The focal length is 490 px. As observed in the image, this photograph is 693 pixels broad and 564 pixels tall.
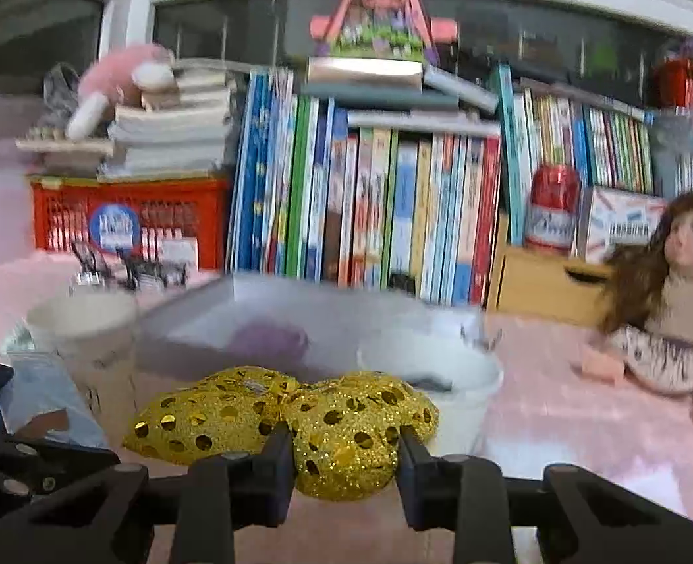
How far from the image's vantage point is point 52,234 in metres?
0.739

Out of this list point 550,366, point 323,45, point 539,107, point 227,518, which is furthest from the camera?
point 323,45

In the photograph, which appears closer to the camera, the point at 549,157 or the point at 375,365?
the point at 375,365

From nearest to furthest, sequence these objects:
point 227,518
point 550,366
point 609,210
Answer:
1. point 227,518
2. point 550,366
3. point 609,210

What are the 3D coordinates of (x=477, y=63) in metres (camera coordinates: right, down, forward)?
(0.187, -0.317, 0.643)

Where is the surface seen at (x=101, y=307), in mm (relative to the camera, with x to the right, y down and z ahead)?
(-166, 15, 304)

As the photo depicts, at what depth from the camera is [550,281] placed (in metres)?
0.603

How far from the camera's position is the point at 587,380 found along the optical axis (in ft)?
1.427

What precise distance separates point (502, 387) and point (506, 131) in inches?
14.26

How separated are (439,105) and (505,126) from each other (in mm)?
92

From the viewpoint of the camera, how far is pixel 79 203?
2.325 feet

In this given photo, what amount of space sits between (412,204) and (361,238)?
86 millimetres

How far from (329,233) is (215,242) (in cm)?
16.1

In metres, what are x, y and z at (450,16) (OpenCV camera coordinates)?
(0.184, -0.474, 0.770)

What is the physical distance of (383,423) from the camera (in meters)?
0.137

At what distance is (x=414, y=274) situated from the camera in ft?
2.271

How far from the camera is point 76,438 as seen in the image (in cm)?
15.7

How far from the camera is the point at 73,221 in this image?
2.370 ft

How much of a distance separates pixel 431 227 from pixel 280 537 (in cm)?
51.1

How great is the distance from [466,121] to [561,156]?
0.481 ft

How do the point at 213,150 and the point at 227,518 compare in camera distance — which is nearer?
the point at 227,518

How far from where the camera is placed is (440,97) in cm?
61.2

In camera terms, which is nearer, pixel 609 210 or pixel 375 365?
pixel 375 365
